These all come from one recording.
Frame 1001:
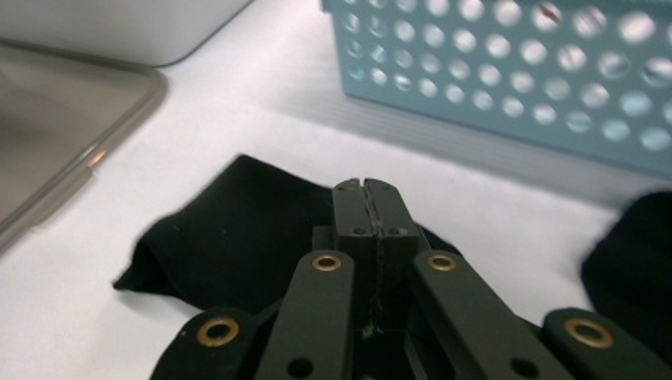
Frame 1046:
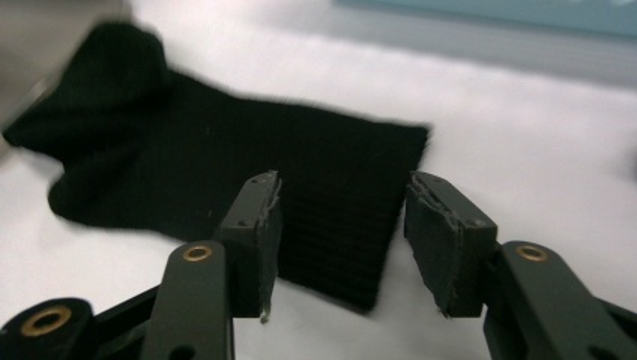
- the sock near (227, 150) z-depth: 12.7 centimetres.
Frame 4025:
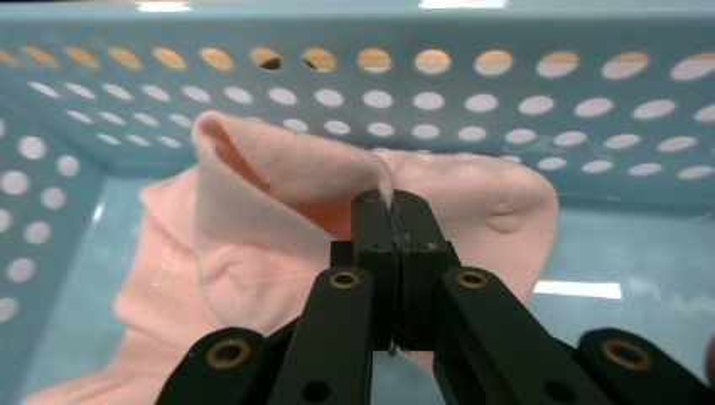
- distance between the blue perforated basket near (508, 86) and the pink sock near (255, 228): 8.4 centimetres.
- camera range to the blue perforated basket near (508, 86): 9.8 centimetres.
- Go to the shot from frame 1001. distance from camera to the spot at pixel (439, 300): 6.3 centimetres.
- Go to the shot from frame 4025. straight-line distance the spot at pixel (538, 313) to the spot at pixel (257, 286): 9.8 centimetres.
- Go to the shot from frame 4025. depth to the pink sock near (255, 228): 11.6 centimetres.
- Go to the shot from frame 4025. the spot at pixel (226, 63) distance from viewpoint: 10.5 centimetres.
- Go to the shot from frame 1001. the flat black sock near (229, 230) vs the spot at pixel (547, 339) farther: The flat black sock near (229, 230).
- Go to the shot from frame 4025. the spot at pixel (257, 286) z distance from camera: 12.4 centimetres.
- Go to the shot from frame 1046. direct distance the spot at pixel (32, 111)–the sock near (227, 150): 10.2 centimetres.
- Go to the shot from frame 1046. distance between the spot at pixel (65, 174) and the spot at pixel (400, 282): 13.4 centimetres.
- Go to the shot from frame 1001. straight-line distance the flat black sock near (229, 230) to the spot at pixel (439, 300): 12.8 centimetres.
